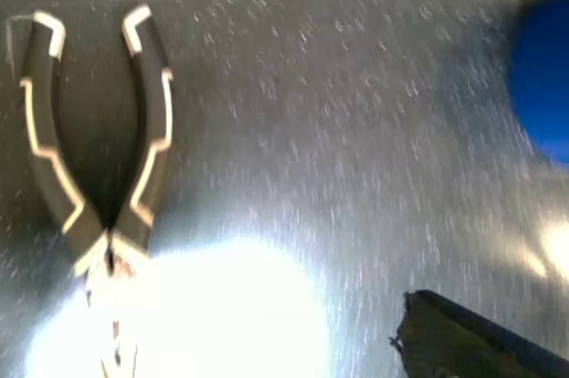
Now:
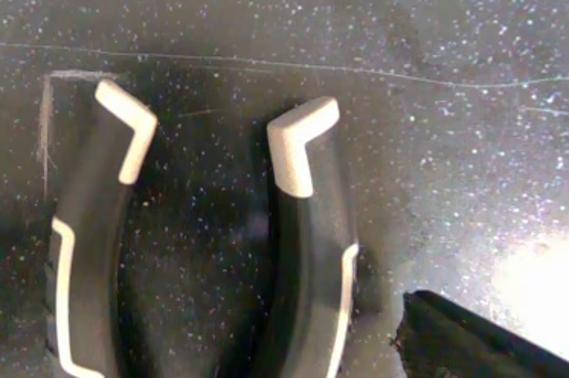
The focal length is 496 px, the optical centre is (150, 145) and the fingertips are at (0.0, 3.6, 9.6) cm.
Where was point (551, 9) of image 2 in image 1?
out of view
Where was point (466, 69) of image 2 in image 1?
out of view
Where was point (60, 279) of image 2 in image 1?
[27, 107]
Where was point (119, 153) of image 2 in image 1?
[48, 40]
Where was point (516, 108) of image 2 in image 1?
[247, 8]
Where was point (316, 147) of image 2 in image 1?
[139, 26]
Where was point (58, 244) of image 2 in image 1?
[24, 90]
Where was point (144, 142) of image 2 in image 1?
[60, 35]
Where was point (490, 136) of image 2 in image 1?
[236, 23]
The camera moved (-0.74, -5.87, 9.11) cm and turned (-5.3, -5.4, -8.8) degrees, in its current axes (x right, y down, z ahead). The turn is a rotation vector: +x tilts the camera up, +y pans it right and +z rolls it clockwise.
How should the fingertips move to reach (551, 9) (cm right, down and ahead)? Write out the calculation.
In image 1: out of view, so can't triangulate
Depth ≈ 10.0 cm
Right of the camera = (x - centre x) * depth / focal length = (551 - 150) * 10.0 / 496 = 8.1 cm
Down from the camera = (y - centre y) * depth / focal length = (9 - 145) * 10.0 / 496 = -2.7 cm
From the fingertips = (right, down, depth) - fingertips = (8.1, -2.7, 10.0) - (0.0, 3.6, 9.6) = (8.1, -6.3, 0.4) cm
Between the fingers? no
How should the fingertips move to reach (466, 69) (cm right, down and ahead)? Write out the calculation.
In image 1: out of view, so can't triangulate
Depth ≈ 10.1 cm
Right of the camera = (x - centre x) * depth / focal length = (466 - 150) * 10.1 / 496 = 6.4 cm
Down from the camera = (y - centre y) * depth / focal length = (69 - 145) * 10.1 / 496 = -1.5 cm
From the fingertips = (right, down, depth) - fingertips = (6.4, -1.5, 10.1) - (0.0, 3.6, 9.6) = (6.4, -5.1, 0.5) cm
Between the fingers? no
